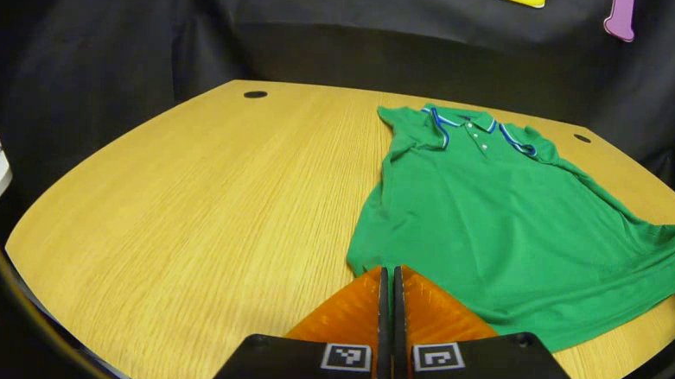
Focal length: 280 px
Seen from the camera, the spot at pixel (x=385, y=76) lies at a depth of 24.5 inches.
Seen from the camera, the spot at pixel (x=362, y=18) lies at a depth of 21.0 inches.
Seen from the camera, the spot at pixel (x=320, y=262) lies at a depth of 8.5 inches.
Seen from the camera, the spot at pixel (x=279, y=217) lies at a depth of 10.2 inches.
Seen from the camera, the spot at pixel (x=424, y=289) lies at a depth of 4.8 inches.
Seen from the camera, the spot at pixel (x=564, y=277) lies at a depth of 6.7 inches.
